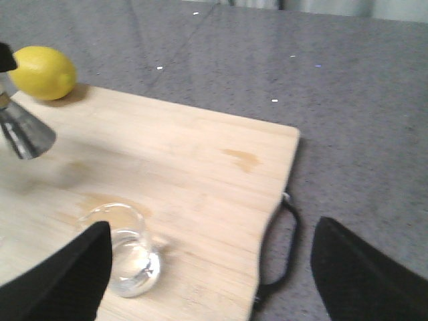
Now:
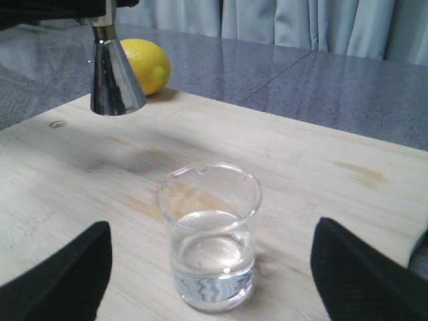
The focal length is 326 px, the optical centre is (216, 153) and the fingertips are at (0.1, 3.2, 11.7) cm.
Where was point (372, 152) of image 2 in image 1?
[252, 134]
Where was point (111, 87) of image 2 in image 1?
[22, 140]
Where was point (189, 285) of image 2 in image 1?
[116, 283]
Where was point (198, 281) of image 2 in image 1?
[121, 279]
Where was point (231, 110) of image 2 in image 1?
[139, 104]
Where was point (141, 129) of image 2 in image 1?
[61, 139]
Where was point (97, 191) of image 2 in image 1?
[35, 213]
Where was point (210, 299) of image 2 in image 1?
[131, 288]
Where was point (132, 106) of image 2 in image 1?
[45, 146]
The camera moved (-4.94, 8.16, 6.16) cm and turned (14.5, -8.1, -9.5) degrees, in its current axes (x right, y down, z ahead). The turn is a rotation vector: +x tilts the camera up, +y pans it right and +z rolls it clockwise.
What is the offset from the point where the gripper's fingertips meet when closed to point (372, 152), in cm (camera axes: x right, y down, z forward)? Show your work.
Match in image 1: (252, 134)
Lens distortion: small
With the camera's turn undone = (252, 134) rotated by (-14.5, 8.1, 9.5) degrees = (297, 228)
Parallax in y = 228 − 152 = 76 px
Pixels from centre = 228 − 153 = 75 px
Depth = (focal length × move down − pixels from centre × move ahead) ÷ parallax = (326 × 8.16 − 75 × 6.16) ÷ 76 = (2660.16 − 462) ÷ 76 = 2198.16 ÷ 76 = 28.9 cm
Right of the camera ≈ 13.6 cm
Down from the camera ≈ -0.1 cm
Offset = (right, down, depth) − fingertips = (13.6, -0.1, 28.9) − (0.1, 3.2, 11.7) = (13.5, -3.3, 17.2) cm
Would closing now pinch that exact spot? no
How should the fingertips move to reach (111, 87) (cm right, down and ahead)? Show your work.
Match in image 1: (22, 140)
Lens distortion: small
With the camera's turn undone = (22, 140) rotated by (-14.5, 8.1, 9.5) degrees = (76, 195)
Parallax in y = 195 − 87 = 108 px
Pixels from centre = 195 − 153 = 42 px
Depth = (focal length × move down − pixels from centre × move ahead) ÷ parallax = (326 × 8.16 − 42 × 6.16) ÷ 108 = (2660.16 − 258.72) ÷ 108 = 2401.44 ÷ 108 = 22.2 cm
Right of the camera = (x − centre x) × depth ÷ focal length = (111 − 216) × 22.2 ÷ 326 = -7.2 cm
Down from the camera = (y − centre y) × depth ÷ focal length = (87 − 153) × 22.2 ÷ 326 = -4.5 cm
Offset = (right, down, depth) − fingertips = (-7.2, -4.5, 22.2) − (0.1, 3.2, 11.7) = (-7.3, -7.7, 10.5) cm
Would closing now pinch that exact spot? no
